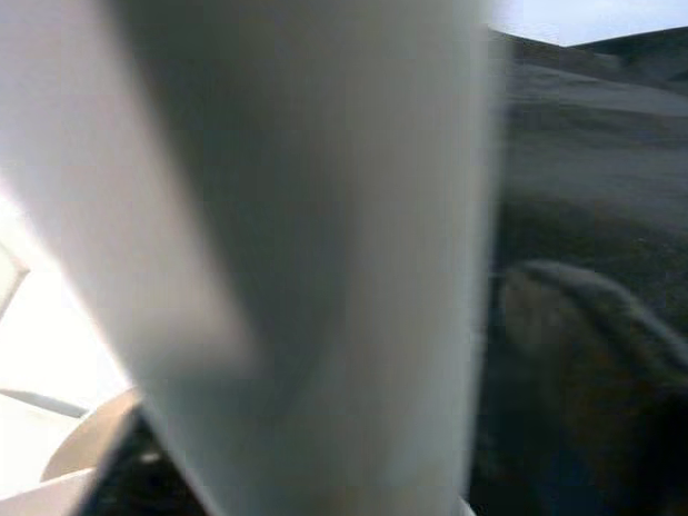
camera to the surface at column 242, row 90 distance pls
about 70 mm
Give me the direct distance from the surface at column 230, row 138 to the surface at column 555, row 315.
about 59 mm
Taking 30 mm as the threshold, is the surface at column 342, row 92 beyond it from the camera?
yes
Using depth, how far is the surface at column 347, row 227 from the surface at column 384, row 344?
about 19 mm
Find the real distance, not the image one, between the surface at column 242, row 90 and the surface at column 202, row 307.
about 34 mm
